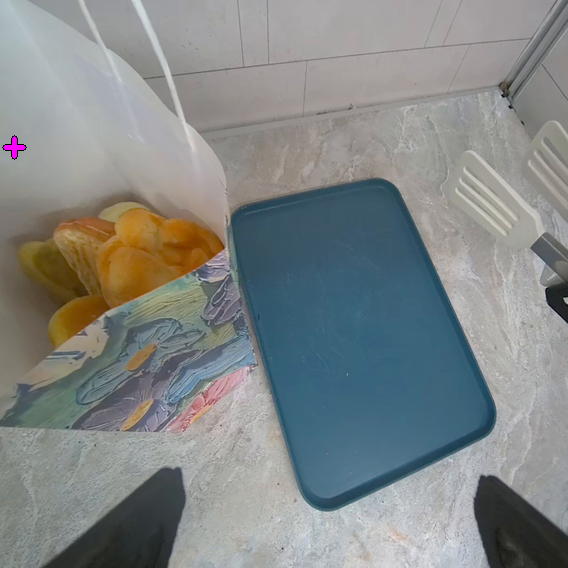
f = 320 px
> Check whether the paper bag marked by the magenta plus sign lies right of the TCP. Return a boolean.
False
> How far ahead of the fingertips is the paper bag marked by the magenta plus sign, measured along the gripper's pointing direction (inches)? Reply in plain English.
7.5 inches along the approach axis.
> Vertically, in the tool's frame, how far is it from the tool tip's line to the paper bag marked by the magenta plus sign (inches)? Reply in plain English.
Target offset 3.1 inches up.
